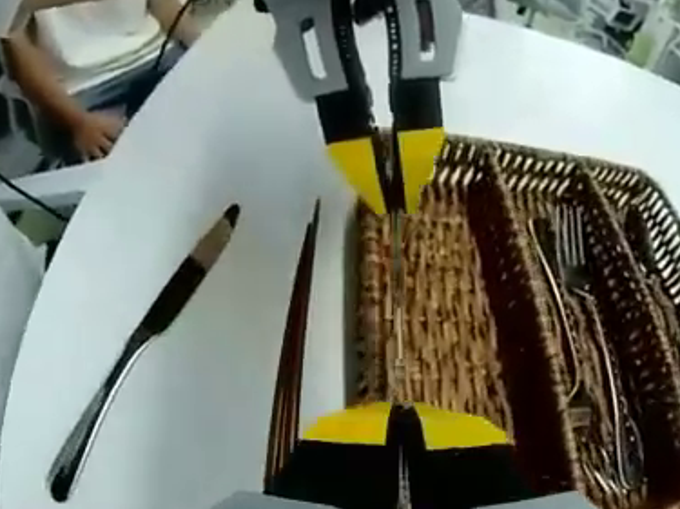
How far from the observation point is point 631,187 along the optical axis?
0.805ft

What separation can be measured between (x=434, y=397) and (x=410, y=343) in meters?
0.033

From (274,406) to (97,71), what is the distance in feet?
2.743

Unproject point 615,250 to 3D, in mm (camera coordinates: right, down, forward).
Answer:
(179, -2, 206)

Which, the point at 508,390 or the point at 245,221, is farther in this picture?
the point at 245,221

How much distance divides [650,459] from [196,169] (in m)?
0.366

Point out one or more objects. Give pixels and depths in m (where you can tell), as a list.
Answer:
- slim silver utensil (398, 288)
- black-handled knife (133, 352): 0.191 m

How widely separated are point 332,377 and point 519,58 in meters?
0.535

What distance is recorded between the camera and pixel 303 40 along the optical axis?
0.132 meters

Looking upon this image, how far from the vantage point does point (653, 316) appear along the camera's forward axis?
0.167 meters

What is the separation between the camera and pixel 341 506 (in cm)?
6.2

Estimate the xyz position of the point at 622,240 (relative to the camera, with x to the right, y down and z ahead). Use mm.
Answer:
(182, -9, 201)

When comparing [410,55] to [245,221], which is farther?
[245,221]

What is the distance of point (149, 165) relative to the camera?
0.282 metres

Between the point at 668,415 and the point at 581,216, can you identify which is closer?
the point at 668,415

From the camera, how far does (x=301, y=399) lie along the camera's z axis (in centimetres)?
18.5

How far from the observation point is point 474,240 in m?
0.246

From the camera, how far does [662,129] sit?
1.395 feet
